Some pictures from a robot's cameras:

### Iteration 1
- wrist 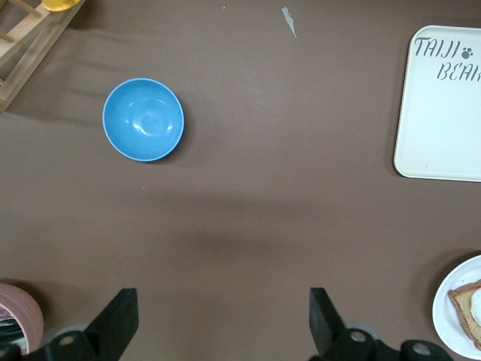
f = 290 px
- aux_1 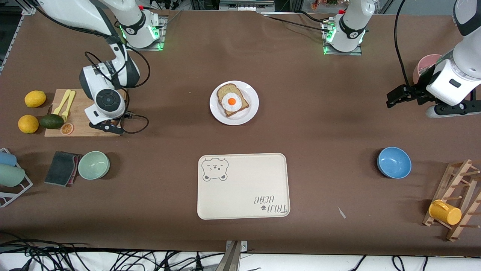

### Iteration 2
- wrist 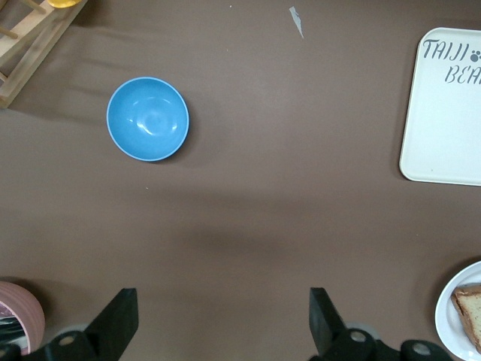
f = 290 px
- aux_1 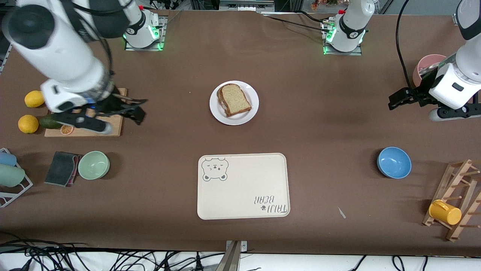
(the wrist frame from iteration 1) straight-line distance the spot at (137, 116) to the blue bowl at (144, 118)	0.5 inches.
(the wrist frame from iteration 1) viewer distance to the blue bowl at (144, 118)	20.1 inches.
